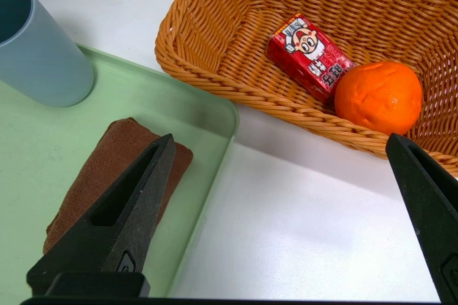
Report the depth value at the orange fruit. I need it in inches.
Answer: 9.2 in
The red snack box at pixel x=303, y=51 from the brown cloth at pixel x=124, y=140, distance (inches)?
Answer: 7.7 in
